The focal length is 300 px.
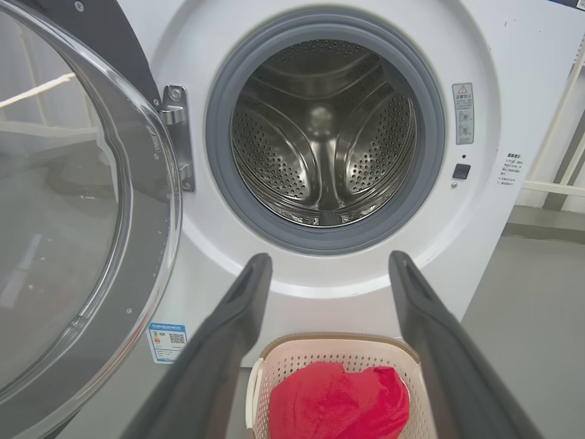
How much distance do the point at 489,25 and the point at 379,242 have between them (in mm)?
316

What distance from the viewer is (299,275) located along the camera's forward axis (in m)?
0.507

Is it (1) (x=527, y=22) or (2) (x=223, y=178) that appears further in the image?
(2) (x=223, y=178)

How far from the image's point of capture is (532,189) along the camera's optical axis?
126.5 centimetres

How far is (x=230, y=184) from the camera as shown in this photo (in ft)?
1.477

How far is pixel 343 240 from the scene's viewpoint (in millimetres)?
477

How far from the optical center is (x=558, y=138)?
46.56 inches

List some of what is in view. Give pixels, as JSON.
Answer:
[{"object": "drum", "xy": [323, 134]}, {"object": "open door", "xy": [49, 214]}]

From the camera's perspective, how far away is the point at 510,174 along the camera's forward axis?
1.232 feet

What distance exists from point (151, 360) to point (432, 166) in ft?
2.079

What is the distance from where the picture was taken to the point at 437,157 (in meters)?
0.411

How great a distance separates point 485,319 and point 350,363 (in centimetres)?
53.9

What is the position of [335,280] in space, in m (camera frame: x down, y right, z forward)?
(0.106, 0.075, 0.506)

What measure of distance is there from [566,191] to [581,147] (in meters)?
0.203

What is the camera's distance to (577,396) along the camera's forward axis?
597mm

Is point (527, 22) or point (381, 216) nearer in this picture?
point (527, 22)

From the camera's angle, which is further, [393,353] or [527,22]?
[393,353]

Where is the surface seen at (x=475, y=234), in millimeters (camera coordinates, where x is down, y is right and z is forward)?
(23, 281, 425)
